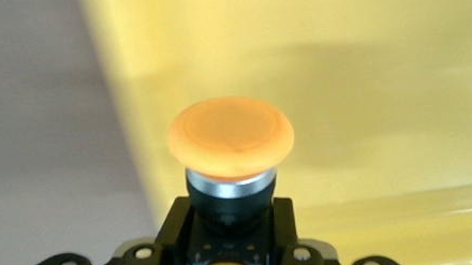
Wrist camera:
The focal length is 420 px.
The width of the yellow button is 3.9 centimeters.
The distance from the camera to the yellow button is 12.6 centimeters.
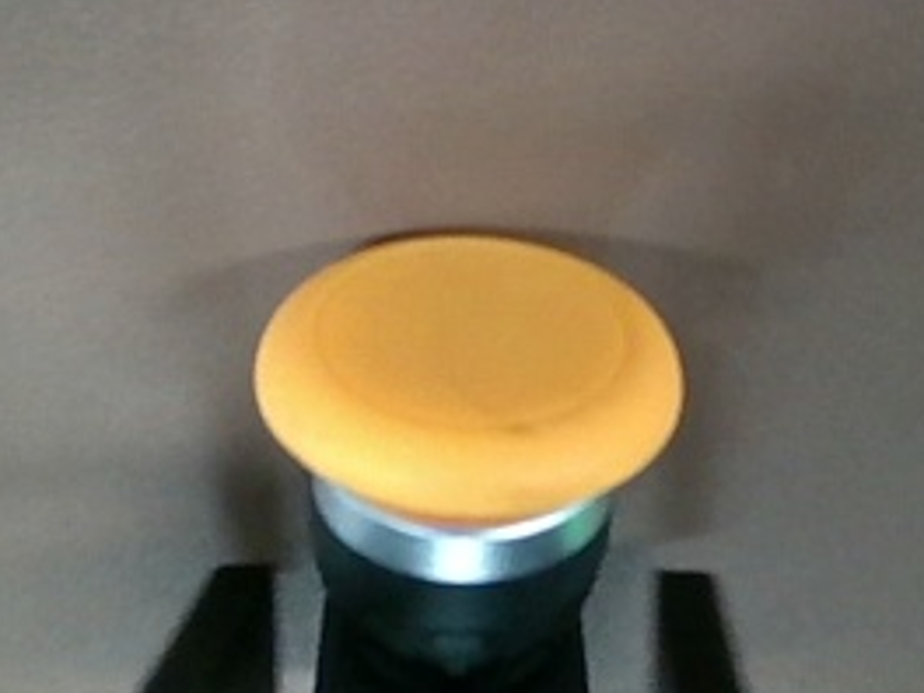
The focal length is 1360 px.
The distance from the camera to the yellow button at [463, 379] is 11.9 centimeters.
